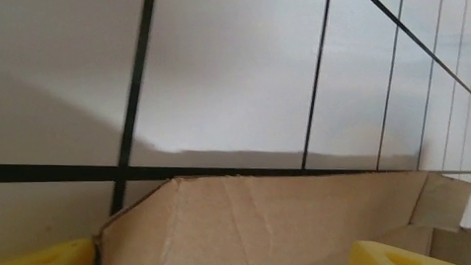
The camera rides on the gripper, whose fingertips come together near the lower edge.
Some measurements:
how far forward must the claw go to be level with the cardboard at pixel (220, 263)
That'd be 3.1 centimetres.
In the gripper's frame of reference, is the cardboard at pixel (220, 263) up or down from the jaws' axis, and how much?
Go 3.5 centimetres down.
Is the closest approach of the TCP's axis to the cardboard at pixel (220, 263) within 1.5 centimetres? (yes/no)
no
